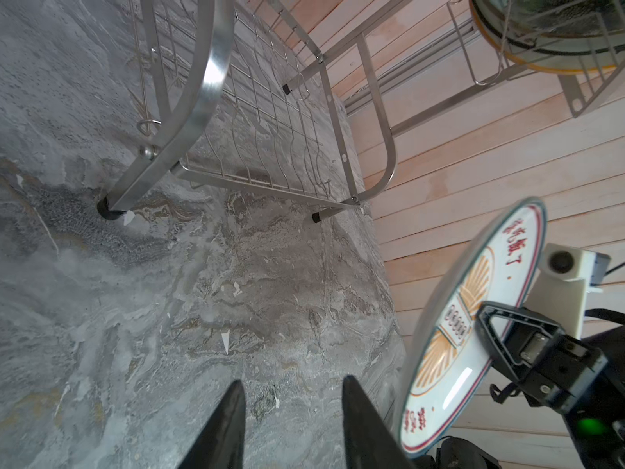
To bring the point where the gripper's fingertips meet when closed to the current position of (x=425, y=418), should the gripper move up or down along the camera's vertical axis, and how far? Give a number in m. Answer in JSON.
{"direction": "down", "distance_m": 0.080}

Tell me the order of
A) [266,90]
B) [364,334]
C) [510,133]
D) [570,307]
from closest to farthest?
[570,307] < [266,90] < [364,334] < [510,133]

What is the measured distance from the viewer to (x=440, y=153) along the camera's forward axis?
2.282 feet

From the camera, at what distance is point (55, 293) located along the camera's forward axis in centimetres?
14.8

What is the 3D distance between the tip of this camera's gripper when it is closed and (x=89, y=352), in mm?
148

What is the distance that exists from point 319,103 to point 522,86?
1.475ft

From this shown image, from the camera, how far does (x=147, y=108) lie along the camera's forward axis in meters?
0.232

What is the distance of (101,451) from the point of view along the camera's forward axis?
14.8 centimetres

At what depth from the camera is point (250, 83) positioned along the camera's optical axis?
0.381 m

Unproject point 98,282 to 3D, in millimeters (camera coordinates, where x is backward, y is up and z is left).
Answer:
(-167, -30, 145)

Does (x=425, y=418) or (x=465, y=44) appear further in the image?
(x=465, y=44)

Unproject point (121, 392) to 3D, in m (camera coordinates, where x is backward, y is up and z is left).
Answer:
(-0.163, -0.098, 0.126)

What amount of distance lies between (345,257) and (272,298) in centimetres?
23.0

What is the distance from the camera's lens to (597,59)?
222 mm

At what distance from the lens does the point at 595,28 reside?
0.687ft

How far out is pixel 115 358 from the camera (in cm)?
16.5

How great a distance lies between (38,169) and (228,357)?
0.193 meters

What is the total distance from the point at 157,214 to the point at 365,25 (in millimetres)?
376

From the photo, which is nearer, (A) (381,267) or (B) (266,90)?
(B) (266,90)

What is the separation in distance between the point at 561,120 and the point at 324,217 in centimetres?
56.3

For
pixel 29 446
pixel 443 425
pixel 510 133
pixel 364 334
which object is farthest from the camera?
pixel 510 133

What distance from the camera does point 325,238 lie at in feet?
1.489

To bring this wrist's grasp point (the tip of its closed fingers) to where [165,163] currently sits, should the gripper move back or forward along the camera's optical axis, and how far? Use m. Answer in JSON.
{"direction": "forward", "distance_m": 0.049}

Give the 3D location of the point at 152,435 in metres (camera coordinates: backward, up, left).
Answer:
(-0.172, -0.130, 0.111)

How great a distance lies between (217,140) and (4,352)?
0.782ft

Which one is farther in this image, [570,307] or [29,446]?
[570,307]

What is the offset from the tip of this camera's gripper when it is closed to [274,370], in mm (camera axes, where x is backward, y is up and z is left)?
(-187, -86, 36)
